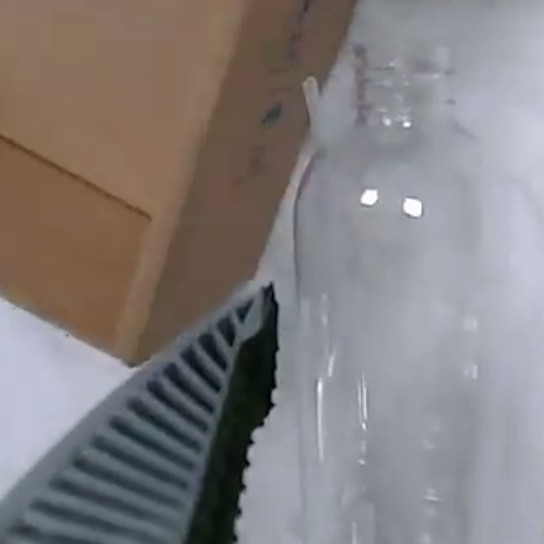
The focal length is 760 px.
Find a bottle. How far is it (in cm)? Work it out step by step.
Position in the image: (388, 207)
Edges: (301, 329), (476, 329)
Size in pixels = 476 - 301 = 175 px
True size ≈ 4.4 cm
Depth = focal length × true size / size in pixels = 760 × 4.4 / 175 = 19.1 cm
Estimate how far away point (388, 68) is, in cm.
17.2
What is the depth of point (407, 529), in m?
0.192
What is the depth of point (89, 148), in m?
0.199
